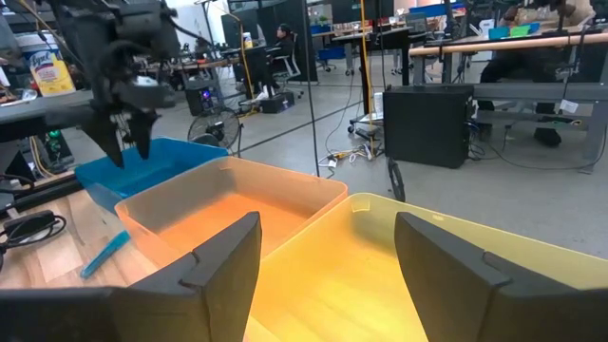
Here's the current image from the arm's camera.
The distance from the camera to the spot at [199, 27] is 16 ft.
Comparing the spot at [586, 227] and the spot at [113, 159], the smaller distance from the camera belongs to the spot at [113, 159].
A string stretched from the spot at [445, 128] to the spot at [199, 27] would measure 13 ft.
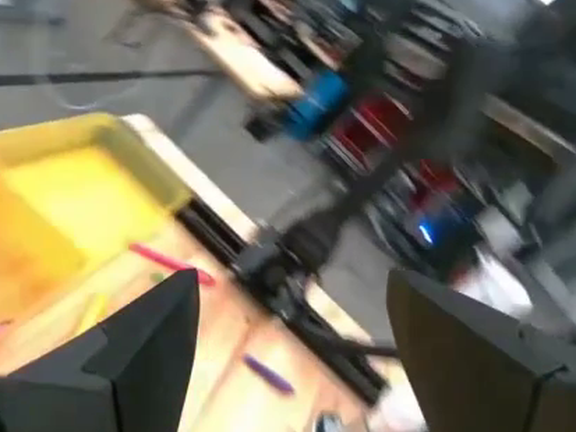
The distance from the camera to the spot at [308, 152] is 15 ft.
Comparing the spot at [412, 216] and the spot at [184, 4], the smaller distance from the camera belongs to the spot at [184, 4].
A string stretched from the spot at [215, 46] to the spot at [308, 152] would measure 9 ft.
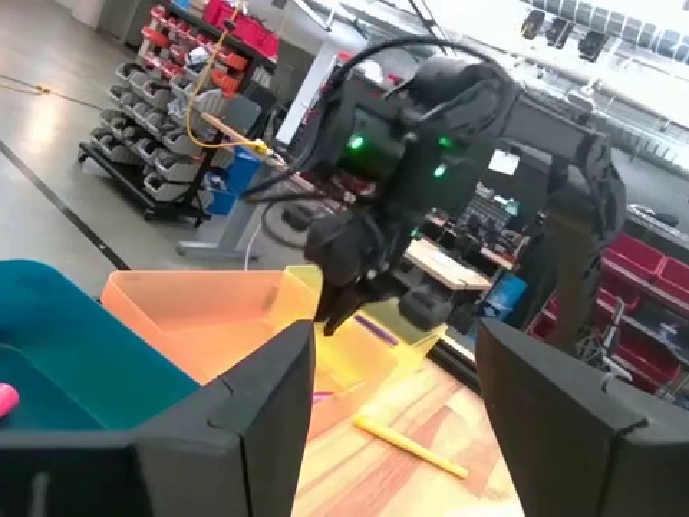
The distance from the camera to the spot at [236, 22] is 9 ft.
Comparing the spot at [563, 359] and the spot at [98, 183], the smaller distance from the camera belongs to the spot at [563, 359].
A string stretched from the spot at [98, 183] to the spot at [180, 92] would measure 3 ft.
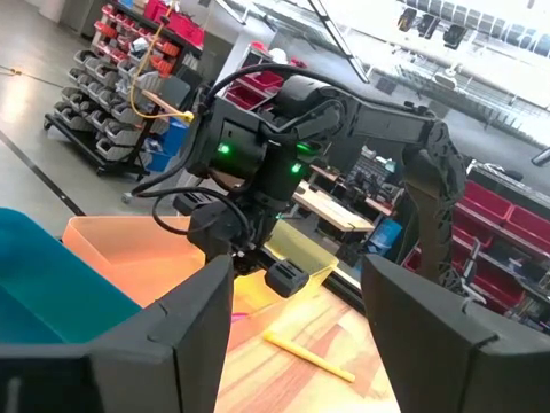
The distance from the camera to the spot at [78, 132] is 10 ft.
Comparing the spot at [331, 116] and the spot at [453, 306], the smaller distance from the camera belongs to the spot at [453, 306].
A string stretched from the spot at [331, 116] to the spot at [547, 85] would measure 15 ft.
